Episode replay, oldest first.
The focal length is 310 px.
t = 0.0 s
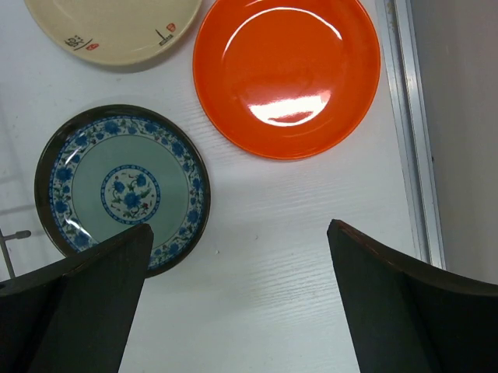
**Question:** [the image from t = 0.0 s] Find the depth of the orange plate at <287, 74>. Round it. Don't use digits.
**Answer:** Twenty-six centimetres.

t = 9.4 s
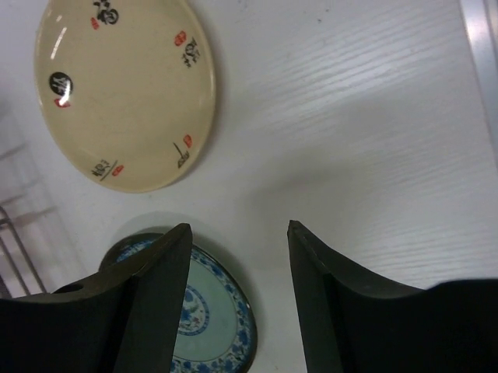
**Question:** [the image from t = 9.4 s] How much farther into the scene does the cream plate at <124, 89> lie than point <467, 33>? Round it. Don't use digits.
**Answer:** Seven centimetres.

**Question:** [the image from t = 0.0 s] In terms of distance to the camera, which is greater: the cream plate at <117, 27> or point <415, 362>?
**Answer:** The cream plate at <117, 27>.

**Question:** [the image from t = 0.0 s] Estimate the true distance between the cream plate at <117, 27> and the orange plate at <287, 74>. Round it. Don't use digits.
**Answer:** Fifteen centimetres.

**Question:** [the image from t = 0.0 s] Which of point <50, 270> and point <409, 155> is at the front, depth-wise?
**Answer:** Point <50, 270>.

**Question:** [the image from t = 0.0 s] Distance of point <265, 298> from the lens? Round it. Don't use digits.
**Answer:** Twenty-eight centimetres.

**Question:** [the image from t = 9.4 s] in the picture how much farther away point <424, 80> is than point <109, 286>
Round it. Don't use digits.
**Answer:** Nine centimetres.

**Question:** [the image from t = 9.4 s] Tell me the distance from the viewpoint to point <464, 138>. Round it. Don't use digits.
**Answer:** Seventeen centimetres.

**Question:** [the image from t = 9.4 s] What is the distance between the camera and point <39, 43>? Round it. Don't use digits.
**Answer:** Twenty-three centimetres.

